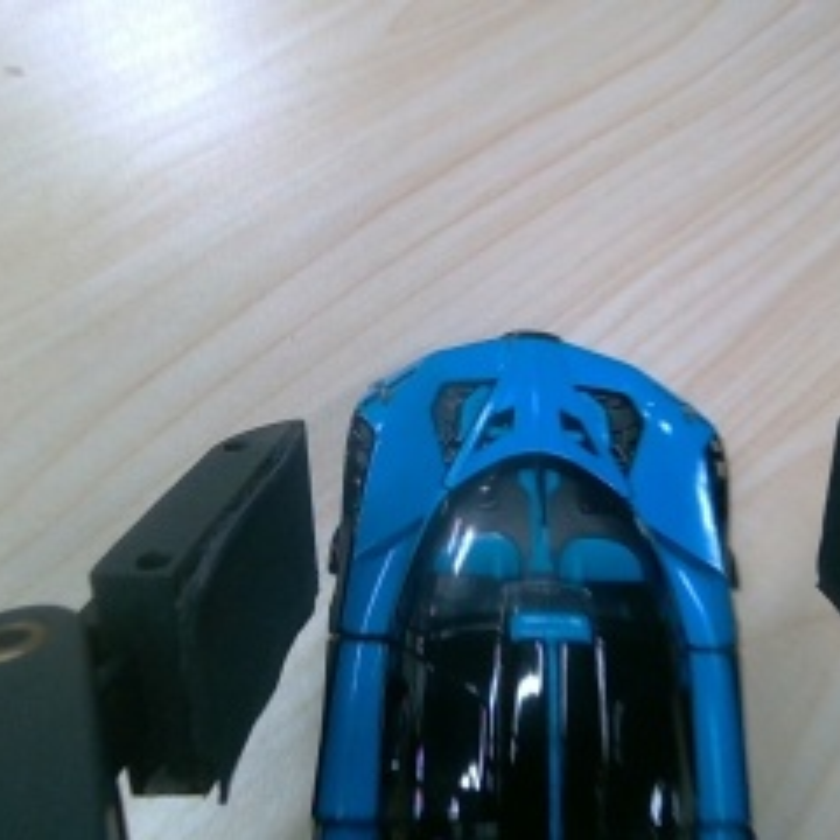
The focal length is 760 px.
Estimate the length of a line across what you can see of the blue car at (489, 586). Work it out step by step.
Physical size ≈ 5.3 cm
Edges: (337, 586), (733, 586)
Apparent size = 733 − 337 = 396 px
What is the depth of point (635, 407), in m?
0.12
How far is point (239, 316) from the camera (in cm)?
16.8
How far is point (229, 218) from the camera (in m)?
0.18
